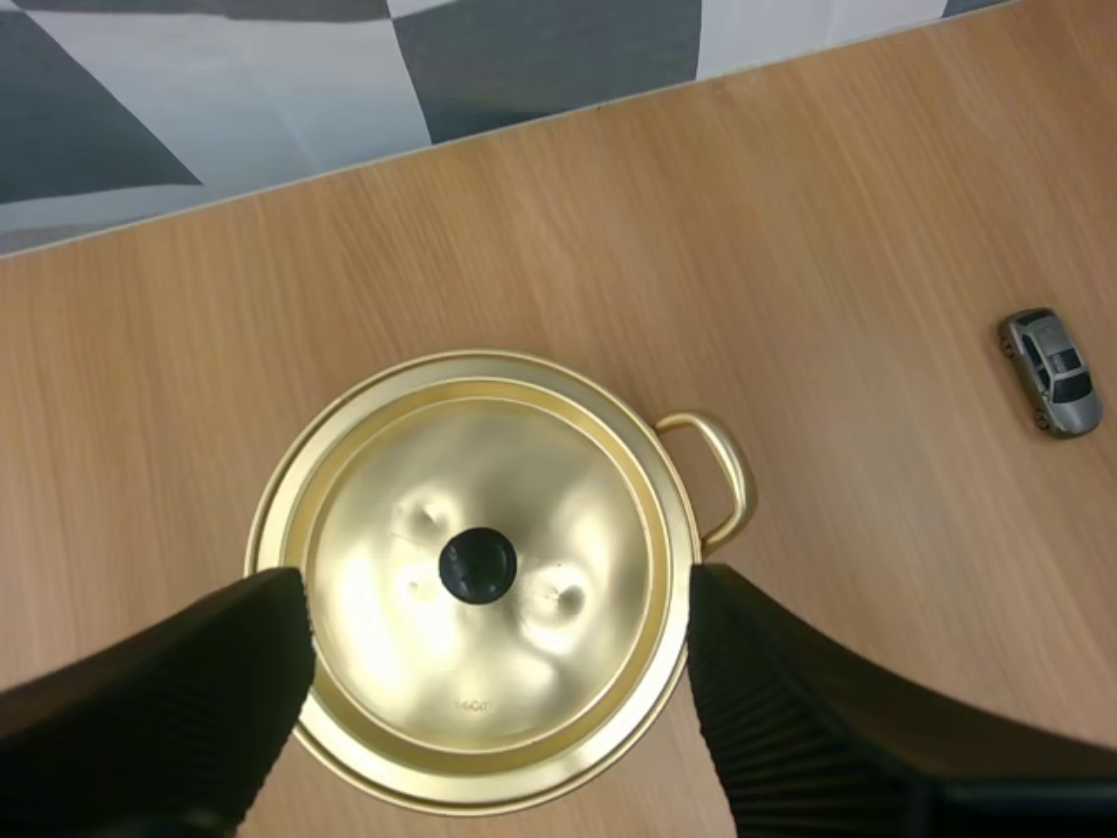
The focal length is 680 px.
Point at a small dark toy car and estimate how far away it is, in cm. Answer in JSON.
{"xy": [1037, 341], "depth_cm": 33.5}
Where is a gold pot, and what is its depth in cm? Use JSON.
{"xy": [482, 519], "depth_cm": 27.1}
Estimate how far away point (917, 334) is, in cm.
35.7
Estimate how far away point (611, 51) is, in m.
0.36
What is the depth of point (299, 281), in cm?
36.1
